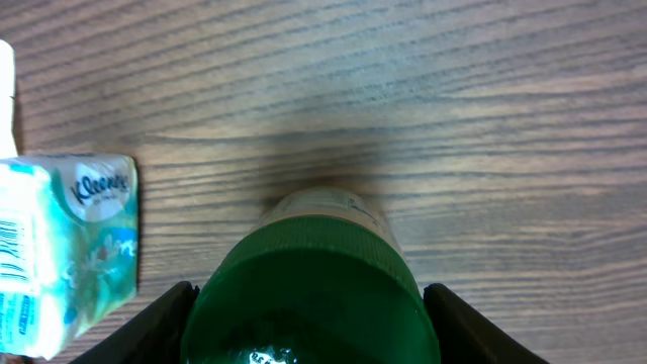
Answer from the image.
**Question:** What's the camera's distance to the green-lidded jar?
**Answer:** Approx. 7.1 cm.

**Question:** Which way is the teal packet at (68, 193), left or right of the gripper jaws?
**Answer:** Left.

**Question:** What's the camera depth reading for the teal packet?
**Answer:** Approx. 12.0 cm.

